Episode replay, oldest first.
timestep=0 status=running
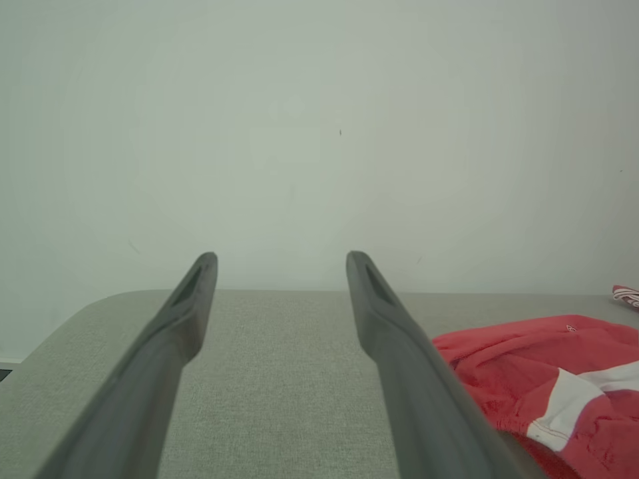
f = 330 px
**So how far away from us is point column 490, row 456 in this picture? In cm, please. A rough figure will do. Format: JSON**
{"value_cm": 5}

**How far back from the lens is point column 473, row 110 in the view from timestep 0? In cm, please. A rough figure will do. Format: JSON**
{"value_cm": 63}

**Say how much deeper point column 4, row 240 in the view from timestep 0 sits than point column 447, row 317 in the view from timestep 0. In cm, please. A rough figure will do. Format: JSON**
{"value_cm": 11}

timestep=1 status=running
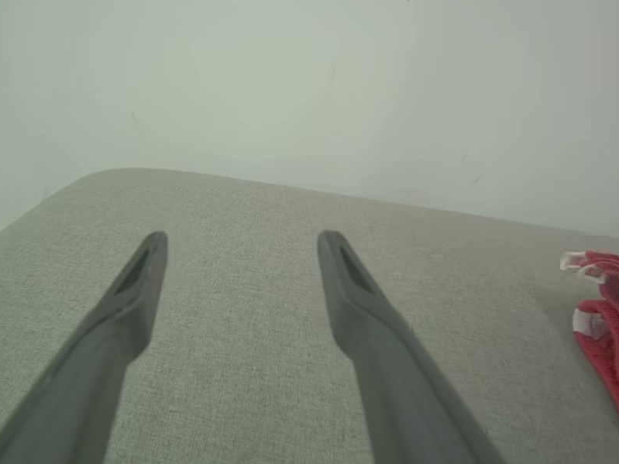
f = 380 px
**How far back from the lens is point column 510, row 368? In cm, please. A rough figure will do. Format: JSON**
{"value_cm": 28}

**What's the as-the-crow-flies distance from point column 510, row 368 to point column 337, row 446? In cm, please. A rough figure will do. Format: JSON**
{"value_cm": 14}

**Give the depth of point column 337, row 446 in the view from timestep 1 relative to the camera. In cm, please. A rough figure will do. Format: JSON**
{"value_cm": 21}

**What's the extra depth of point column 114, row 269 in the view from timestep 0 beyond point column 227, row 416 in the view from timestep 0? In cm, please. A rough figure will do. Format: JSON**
{"value_cm": 35}

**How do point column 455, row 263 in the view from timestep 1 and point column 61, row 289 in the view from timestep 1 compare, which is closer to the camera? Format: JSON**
{"value": "point column 61, row 289 in the view from timestep 1"}

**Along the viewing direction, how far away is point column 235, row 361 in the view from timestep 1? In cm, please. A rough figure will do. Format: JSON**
{"value_cm": 24}

